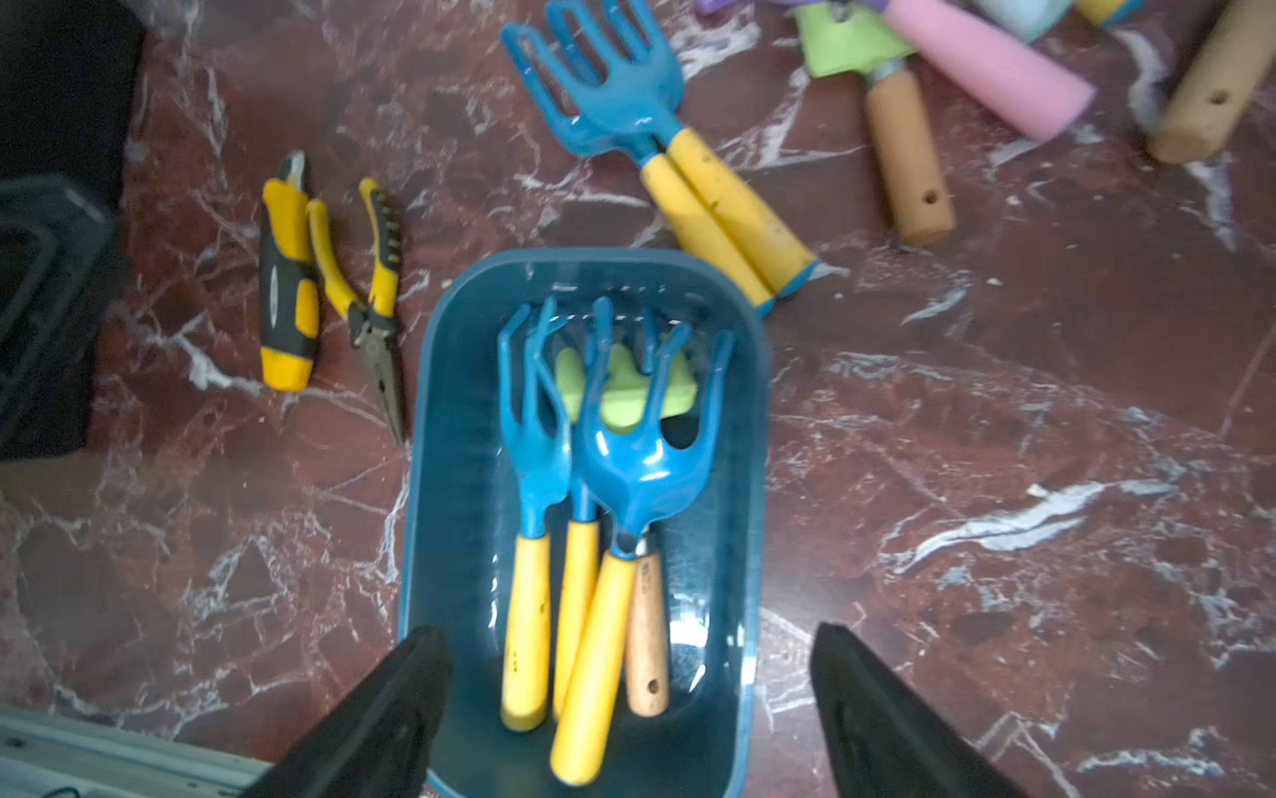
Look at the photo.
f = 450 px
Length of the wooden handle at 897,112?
~8.4 cm
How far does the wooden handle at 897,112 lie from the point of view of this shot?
~22.6 cm
